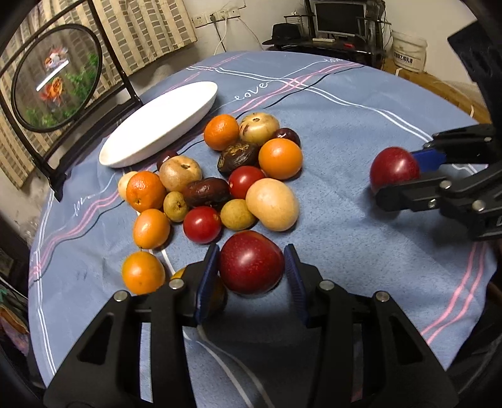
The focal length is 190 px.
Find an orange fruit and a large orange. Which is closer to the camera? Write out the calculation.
Orange fruit: at (143, 274), depth ≈ 12.1 cm
Large orange: at (279, 158), depth ≈ 15.8 cm
Comparison: 12.1 < 15.8
Answer: orange fruit
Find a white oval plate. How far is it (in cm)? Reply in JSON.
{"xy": [168, 116], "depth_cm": 33.7}
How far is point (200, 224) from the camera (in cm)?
14.4
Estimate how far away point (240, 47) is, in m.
1.040
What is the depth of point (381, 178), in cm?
10.3
